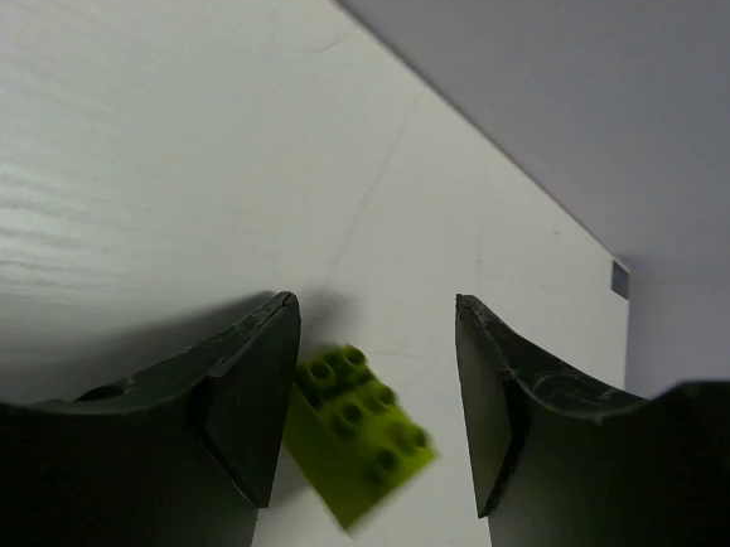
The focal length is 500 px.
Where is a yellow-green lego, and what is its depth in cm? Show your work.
Location: (359, 435)
Edge pixels: (296, 370), (394, 492)
Size in the image = √((394 − 296)² + (492 − 370)²) = 156 px
Actual size ≈ 4.3 cm
Distance from the camera = focal length × actual size / size in the image = 500 × 4.3 / 156 = 13.8 cm
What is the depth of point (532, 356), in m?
0.095
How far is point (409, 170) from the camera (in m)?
0.208
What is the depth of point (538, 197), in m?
0.339
